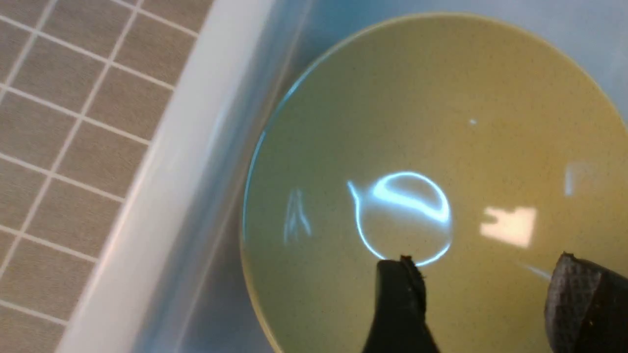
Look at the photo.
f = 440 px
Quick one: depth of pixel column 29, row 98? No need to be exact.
The camera depth at pixel column 29, row 98 is 11 inches.

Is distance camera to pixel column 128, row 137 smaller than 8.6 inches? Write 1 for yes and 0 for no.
0

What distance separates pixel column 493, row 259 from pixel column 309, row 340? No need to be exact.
distance from pixel column 493, row 259 to pixel column 309, row 340 is roughly 5 inches

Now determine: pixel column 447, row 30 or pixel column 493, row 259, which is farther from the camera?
Between pixel column 447, row 30 and pixel column 493, row 259, the more distant from the lens is pixel column 493, row 259.

